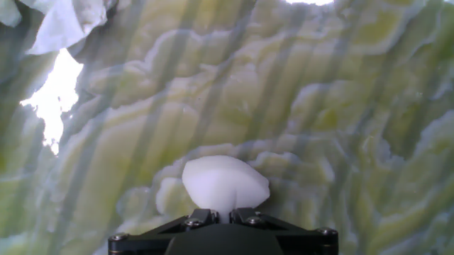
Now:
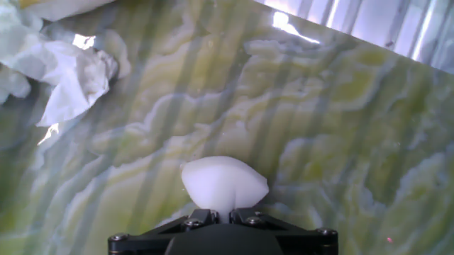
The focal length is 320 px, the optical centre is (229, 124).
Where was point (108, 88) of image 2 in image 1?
[106, 19]
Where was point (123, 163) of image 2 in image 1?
[122, 105]
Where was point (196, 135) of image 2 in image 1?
[201, 77]
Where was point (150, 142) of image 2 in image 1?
[151, 82]
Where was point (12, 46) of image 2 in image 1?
out of view
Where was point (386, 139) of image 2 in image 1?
[409, 87]
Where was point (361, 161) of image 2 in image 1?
[380, 110]
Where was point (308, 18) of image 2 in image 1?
out of view
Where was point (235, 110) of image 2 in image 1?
[245, 50]
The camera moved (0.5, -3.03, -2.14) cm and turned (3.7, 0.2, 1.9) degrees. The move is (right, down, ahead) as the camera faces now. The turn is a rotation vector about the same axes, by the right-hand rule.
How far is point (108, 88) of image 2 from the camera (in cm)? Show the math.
Match in image 1: (106, 19)
Lens distortion: small
Without the rotation = (106, 19) rotated by (-3.7, -0.2, -1.9) degrees = (104, 45)
Parallax in y = 45 - 88 = -43 px
Pixels from centre = 45 - 124 = -79 px
Depth = (focal length · move down - pixels from centre · move ahead) / parallax = (320 · (-3.03) - (-79) · (-2.14)) / (-43) = (-969.6 - 169.06) / (-43) = -1138.66 / (-43) = 26.5 cm
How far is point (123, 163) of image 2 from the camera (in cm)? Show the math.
Match in image 1: (122, 105)
Lens distortion: small
Without the rotation = (122, 105) rotated by (-3.7, -0.2, -1.9) degrees = (121, 129)
Parallax in y = 129 - 163 = -34 px
Pixels from centre = 129 - 124 = 5 px
Depth = (focal length · move down - pixels from centre · move ahead) / parallax = (320 · (-3.03) - 5 · (-2.14)) / (-34) = (-969.6 - (-10.7)) / (-34) = -958.9 / (-34) = 28.2 cm
